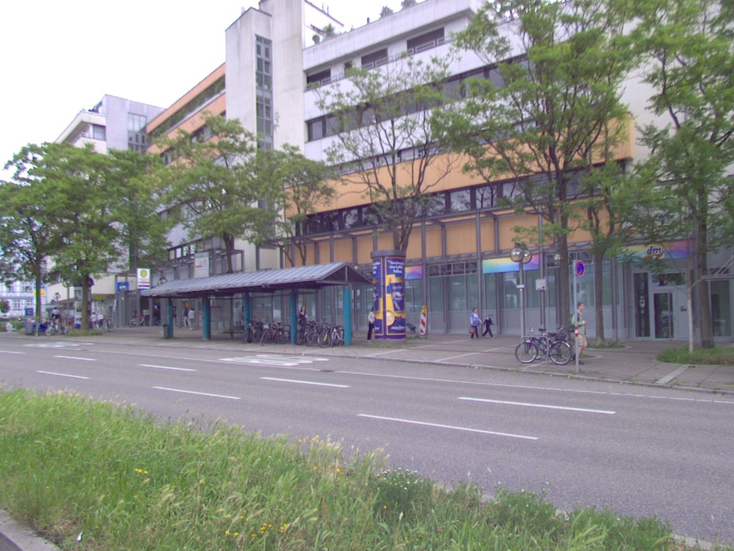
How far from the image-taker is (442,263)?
30.9m

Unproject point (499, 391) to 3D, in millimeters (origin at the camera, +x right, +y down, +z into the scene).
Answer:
(2946, 2508, 12512)

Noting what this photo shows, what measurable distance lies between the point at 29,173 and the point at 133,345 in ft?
64.1

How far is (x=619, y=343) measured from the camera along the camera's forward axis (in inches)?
899

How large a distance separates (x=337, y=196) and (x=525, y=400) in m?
29.4

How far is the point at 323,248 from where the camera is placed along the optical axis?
129 ft

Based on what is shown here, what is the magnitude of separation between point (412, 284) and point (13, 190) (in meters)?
25.3

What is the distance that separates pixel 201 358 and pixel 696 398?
703 inches

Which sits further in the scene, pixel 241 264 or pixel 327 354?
pixel 241 264

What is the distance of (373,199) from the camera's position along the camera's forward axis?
32.4 m

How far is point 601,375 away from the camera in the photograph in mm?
14736

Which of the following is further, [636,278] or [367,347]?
[636,278]

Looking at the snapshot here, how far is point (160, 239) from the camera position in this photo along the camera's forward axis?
41.1 m

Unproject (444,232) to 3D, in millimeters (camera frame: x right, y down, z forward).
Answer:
(4589, -2429, 33637)

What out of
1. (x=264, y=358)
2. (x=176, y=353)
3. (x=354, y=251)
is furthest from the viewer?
(x=354, y=251)

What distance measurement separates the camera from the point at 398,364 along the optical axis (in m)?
19.4

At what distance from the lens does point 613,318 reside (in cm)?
2519

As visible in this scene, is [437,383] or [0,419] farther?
[437,383]

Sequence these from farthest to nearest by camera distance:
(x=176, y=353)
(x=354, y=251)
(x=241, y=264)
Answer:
(x=241, y=264), (x=354, y=251), (x=176, y=353)

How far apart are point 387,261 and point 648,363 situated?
11.5 m

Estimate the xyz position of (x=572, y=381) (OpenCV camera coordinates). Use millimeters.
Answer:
(5259, 2609, 14337)

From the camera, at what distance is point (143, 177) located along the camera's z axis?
42478mm

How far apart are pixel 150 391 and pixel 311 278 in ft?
43.8
